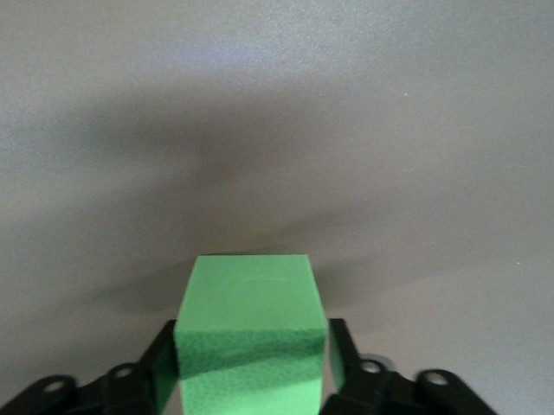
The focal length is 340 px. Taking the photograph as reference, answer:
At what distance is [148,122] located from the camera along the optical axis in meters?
0.154

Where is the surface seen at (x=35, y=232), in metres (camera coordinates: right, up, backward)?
(-0.124, -0.012, -0.169)

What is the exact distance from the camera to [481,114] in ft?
0.537

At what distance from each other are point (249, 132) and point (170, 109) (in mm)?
38

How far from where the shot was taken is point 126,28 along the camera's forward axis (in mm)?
140

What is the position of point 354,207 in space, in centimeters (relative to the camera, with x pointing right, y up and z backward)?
(4.0, 0.1, -17.7)

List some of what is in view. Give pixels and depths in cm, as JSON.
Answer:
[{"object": "green block", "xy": [251, 334], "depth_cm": 12.5}]

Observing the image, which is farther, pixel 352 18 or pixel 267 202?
pixel 267 202

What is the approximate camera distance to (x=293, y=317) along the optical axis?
0.429ft

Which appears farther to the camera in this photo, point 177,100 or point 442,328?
point 442,328

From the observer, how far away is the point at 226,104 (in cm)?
15.3

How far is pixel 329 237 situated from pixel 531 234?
0.118 metres

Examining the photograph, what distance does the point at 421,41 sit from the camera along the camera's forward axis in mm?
150

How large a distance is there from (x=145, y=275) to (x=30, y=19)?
12.6cm

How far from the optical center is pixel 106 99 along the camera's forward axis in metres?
0.149

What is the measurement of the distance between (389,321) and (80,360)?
0.189 m

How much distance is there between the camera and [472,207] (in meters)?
0.182

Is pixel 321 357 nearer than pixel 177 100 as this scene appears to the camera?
Yes
